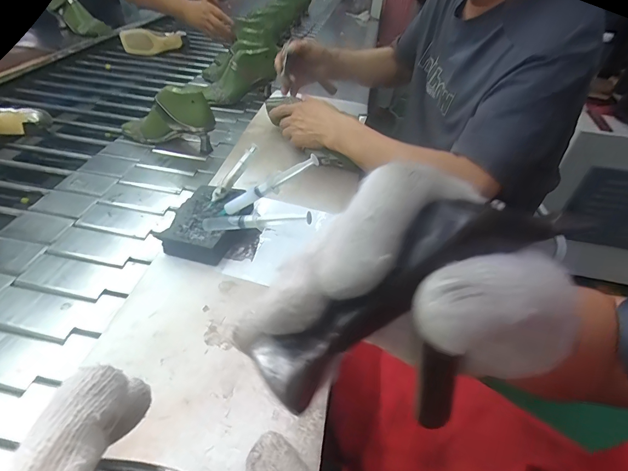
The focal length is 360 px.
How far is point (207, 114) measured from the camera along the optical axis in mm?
734

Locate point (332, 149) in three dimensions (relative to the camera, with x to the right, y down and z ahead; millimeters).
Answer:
(33, -155, 640)

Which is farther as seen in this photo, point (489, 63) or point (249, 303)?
point (489, 63)

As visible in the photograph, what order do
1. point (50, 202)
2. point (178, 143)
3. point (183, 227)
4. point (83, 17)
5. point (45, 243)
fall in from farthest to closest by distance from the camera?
point (83, 17) → point (178, 143) → point (50, 202) → point (45, 243) → point (183, 227)

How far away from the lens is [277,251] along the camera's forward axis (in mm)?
491

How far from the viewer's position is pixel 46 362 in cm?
41.4

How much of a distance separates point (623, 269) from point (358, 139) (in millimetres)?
1448

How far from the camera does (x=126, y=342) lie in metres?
0.384

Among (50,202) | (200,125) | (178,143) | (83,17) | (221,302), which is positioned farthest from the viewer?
(83,17)

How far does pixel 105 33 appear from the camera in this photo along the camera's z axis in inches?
49.24

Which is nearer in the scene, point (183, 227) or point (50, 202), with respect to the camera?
point (183, 227)

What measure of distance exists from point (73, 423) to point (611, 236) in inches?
66.48

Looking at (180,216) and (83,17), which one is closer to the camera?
(180,216)

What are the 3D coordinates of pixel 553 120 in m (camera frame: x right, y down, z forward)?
(0.333, -0.160, 0.497)

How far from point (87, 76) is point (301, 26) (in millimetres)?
1102

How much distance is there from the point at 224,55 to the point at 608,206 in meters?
1.422

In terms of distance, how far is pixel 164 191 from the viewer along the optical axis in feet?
2.230

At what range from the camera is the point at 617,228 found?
1295 millimetres

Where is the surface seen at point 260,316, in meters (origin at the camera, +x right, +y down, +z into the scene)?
(-0.063, 0.095, 0.420)

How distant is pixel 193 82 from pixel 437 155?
0.883m

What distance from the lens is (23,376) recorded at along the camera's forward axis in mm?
401

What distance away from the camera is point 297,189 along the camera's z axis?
0.638 meters

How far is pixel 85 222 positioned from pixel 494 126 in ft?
2.158
